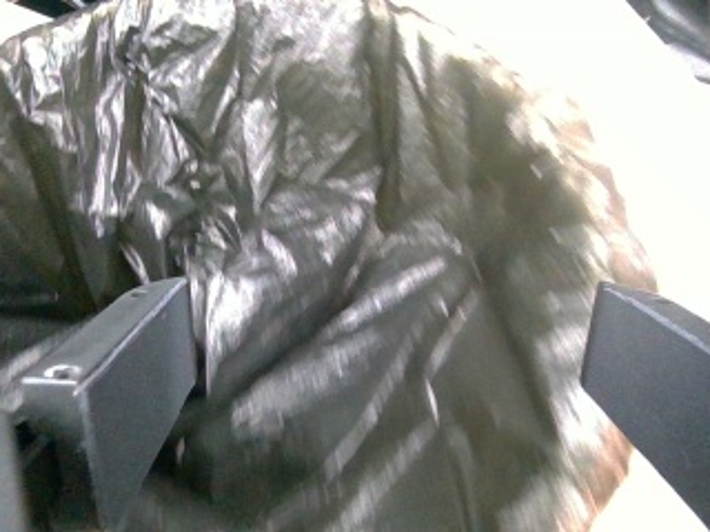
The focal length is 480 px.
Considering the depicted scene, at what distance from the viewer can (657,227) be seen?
0.369 m

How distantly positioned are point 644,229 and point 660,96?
0.142 metres

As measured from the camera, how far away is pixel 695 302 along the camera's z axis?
1.126 ft

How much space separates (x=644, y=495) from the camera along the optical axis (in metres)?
0.289

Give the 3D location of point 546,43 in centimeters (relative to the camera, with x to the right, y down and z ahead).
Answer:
(17.7, -20.7, 45.0)

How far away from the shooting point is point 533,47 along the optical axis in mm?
446

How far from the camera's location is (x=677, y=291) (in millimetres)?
346

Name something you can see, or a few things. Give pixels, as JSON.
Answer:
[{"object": "black bag", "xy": [316, 222]}]

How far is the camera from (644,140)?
1.326ft

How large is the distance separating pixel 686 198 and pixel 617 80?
0.126 m

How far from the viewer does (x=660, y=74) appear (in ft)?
1.435

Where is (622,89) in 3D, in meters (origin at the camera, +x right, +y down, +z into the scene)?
(0.234, -0.155, 0.428)

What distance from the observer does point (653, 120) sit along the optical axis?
41.4cm
